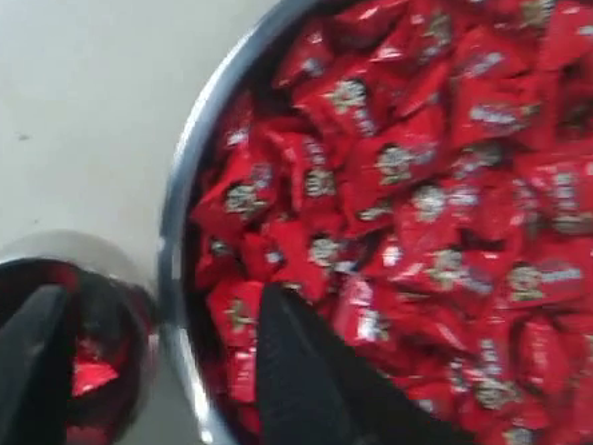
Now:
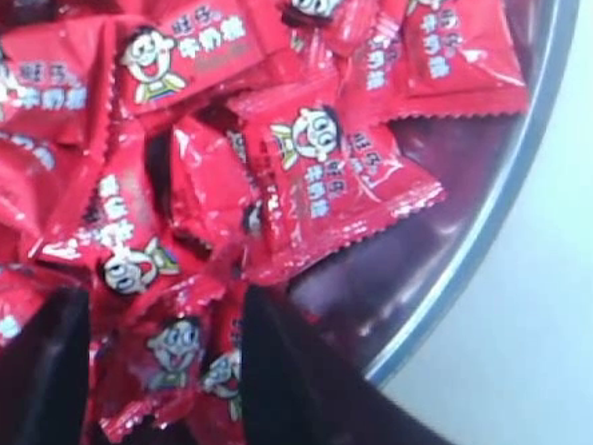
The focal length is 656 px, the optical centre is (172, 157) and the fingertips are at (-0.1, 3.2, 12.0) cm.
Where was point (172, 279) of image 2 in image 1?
[518, 405]
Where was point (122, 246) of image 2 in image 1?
[490, 377]
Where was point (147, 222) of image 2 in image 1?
[507, 368]
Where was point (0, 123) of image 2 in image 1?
[449, 291]
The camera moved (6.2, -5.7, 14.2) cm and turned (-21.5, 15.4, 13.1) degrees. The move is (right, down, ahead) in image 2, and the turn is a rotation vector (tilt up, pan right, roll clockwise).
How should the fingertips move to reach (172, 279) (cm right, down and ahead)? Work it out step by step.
Match in image 1: (518, 405)
Lens distortion: small
With the camera's turn undone = (518, 405) rotated by (21.5, -15.4, -13.1) degrees = (320, 84)
Shift in y = 84 − 279 = -195 px
Pixels from centre = 84 − 157 = -73 px
Depth = (focal length × move down − pixels from centre × move ahead) / shift = (656 × (-5.7) − (-73) × 14.2) / (-195) = (-3739.2 − (-1036.6)) / (-195) = -2702.6 / (-195) = 13.9 cm
Right of the camera = (x − centre x) × depth / focal length = (172 − 172) × 13.9 / 656 = 0.0 cm
Down from the camera = (y − centre y) × depth / focal length = (279 − 157) × 13.9 / 656 = 2.6 cm
From the fingertips = (right, down, depth) − fingertips = (0.0, 2.6, 13.9) − (-0.1, 3.2, 12.0) = (0.1, -0.6, 1.9) cm
Would closing now pinch that exact spot? no
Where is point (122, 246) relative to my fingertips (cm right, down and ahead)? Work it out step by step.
Match in image 1: (490, 377)
Lens distortion: small
With the camera's turn undone = (490, 377) rotated by (21.5, -15.4, -13.1) degrees = (296, 67)
Shift in y = 67 − 246 = -179 px
Pixels from centre = 67 − 157 = -90 px
Depth = (focal length × move down − pixels from centre × move ahead) / shift = (656 × (-5.7) − (-90) × 14.2) / (-179) = (-3739.2 − (-1278)) / (-179) = -2461.2 / (-179) = 13.7 cm
Right of the camera = (x − centre x) × depth / focal length = (122 − 172) × 13.7 / 656 = -1.0 cm
Down from the camera = (y − centre y) × depth / focal length = (246 − 157) × 13.7 / 656 = 1.9 cm
From the fingertips = (right, down, depth) − fingertips = (-1.0, 1.9, 13.7) − (-0.1, 3.2, 12.0) = (-0.9, -1.3, 1.7) cm
Would closing now pinch that exact spot? no
